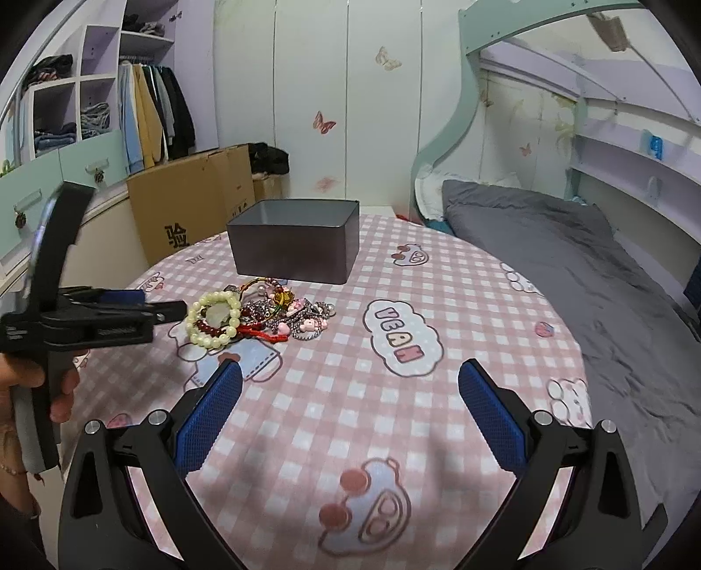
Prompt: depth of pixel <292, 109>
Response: 1.214 metres

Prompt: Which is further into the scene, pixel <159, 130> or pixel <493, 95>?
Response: pixel <493, 95>

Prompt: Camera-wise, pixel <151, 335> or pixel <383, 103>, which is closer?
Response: pixel <151, 335>

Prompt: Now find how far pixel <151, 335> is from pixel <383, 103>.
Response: 1.482 metres

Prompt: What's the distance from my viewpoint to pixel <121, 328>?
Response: 0.124 metres

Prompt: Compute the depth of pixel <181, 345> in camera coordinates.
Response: 0.215 metres

